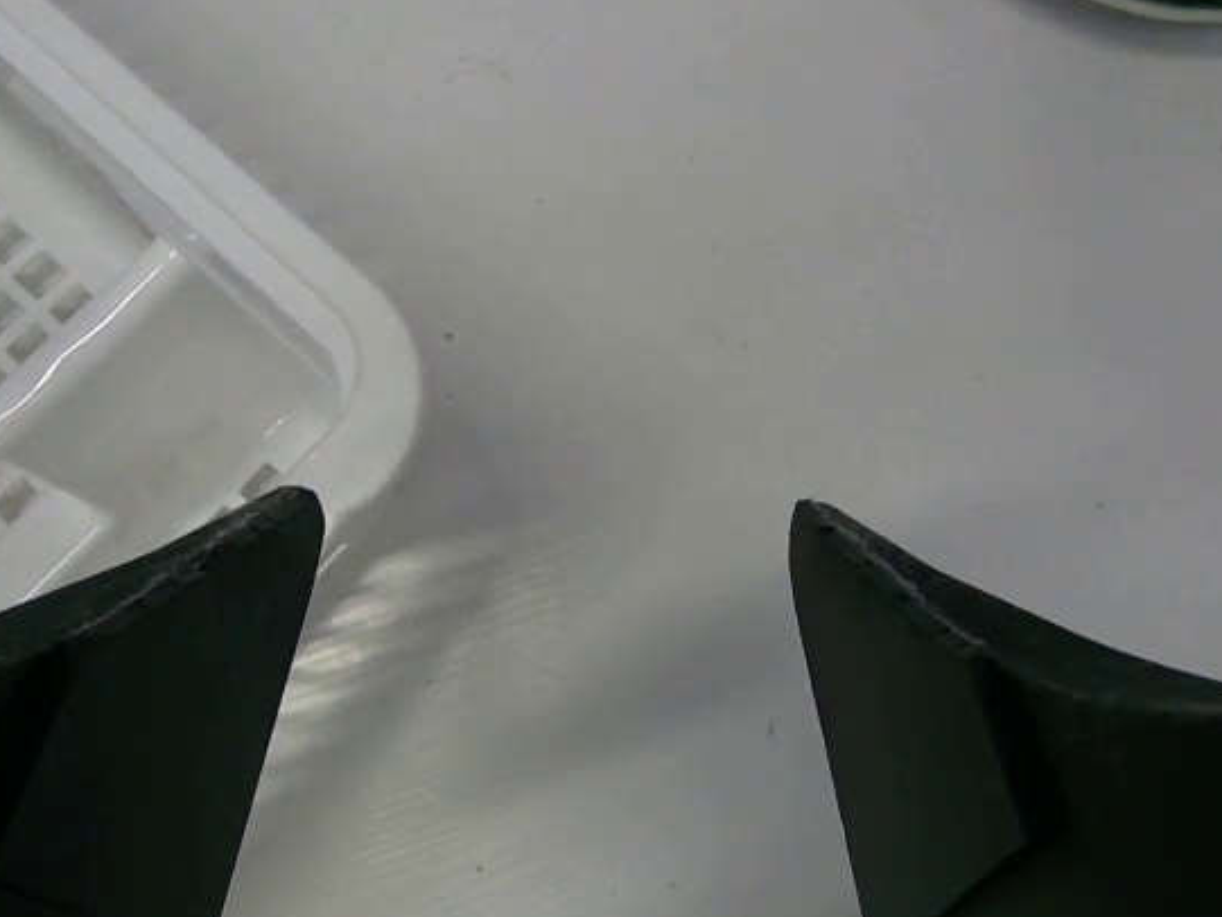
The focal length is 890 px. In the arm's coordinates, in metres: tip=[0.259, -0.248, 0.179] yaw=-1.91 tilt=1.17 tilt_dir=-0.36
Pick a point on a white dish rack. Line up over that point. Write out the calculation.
White dish rack: pixel (136, 351)
Where the gripper would land: (542, 600)
Error right in the picture ≈ -0.106 m
Error up in the picture ≈ 0.054 m
Picture right, in the arm's axes = (cos(yaw), sin(yaw)) = (cos(-1.91), sin(-1.91)) = (-0.333, -0.943)
Picture up, in the arm's axes = (-sin(yaw), cos(yaw)) = (0.943, -0.333)
Move = error right × picture right + error up × picture up = -0.106 × (-0.333, -0.943) + 0.054 × (0.943, -0.333) = (0.086, 0.082) m
Goal = tip + move = (0.259, -0.248) + (0.086, 0.082) = (0.345, -0.166) m
Distance to move = √(0.086² + 0.082²) = 0.119 m
Already lined up (within 0.02 m)? 0.119 ≥ 0.02, so no
